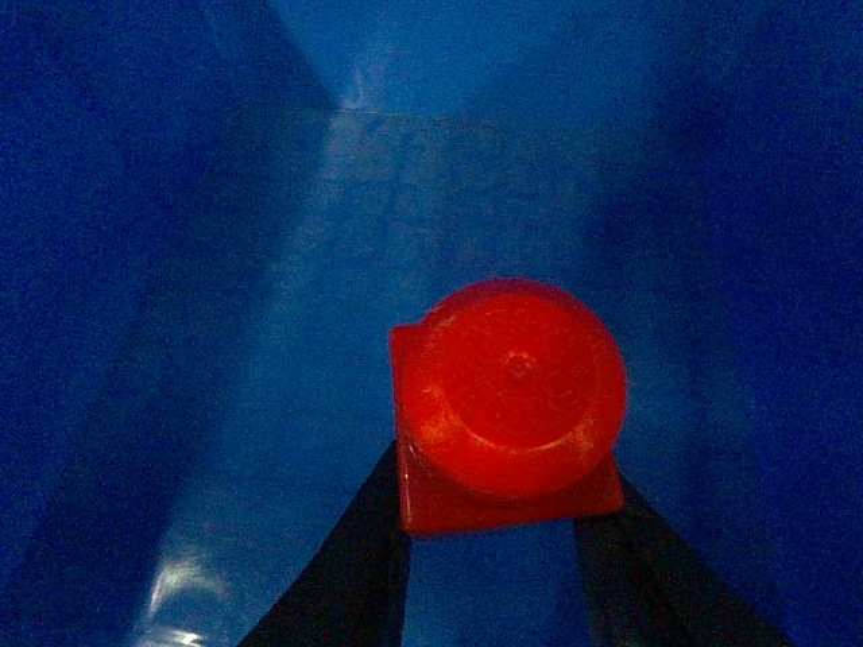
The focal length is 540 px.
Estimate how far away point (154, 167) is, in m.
0.283
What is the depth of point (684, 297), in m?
0.294
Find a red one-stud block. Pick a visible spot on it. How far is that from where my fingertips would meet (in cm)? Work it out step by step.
Where the fingertips would meet: at (487, 454), depth ≈ 10.1 cm
Red one-stud block: at (510, 378), depth ≈ 7.1 cm
Forward = object depth - fingertip depth = 7.1 - 10.1 = -3.0 cm
Right of the fingertips ≈ 0.0 cm
Down from the fingertips ≈ -1.7 cm
Total distance = sqrt(forward^2 + right^2 + down^2) = sqrt((-3.0)^2 + 0.0^2 + (-1.7)^2) = 3.4 cm
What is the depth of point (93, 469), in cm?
24.3
